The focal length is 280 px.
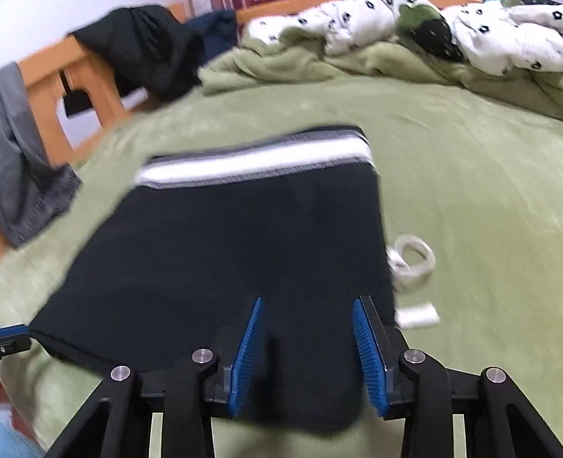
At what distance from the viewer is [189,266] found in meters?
0.203

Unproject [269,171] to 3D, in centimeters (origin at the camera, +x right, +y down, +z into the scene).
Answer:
(-1.2, -5.2, 24.9)

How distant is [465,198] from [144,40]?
0.970 meters

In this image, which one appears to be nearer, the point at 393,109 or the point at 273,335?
the point at 273,335

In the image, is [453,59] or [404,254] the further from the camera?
[453,59]

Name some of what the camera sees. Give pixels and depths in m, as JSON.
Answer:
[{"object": "white drawstring", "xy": [412, 263], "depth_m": 0.208}, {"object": "rumpled white flowered duvet", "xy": [507, 32], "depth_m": 0.314}, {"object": "pants", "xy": [249, 241], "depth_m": 0.204}, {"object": "white-striped waistband", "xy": [258, 163], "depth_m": 0.263}]

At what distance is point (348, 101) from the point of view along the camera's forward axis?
1.661 feet

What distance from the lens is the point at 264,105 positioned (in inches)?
23.03

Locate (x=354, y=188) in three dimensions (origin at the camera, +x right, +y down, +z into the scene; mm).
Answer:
(53, -30, 199)

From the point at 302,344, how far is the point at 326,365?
18mm

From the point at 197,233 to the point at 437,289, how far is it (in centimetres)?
19.8

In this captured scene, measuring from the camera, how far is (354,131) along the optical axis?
24.4 cm

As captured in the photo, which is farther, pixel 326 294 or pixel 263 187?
pixel 263 187

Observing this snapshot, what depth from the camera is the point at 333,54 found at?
622 millimetres

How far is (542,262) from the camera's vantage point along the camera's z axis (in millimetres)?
169

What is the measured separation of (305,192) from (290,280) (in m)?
0.075

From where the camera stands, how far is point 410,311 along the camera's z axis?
18.2 centimetres

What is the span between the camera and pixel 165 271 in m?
0.206
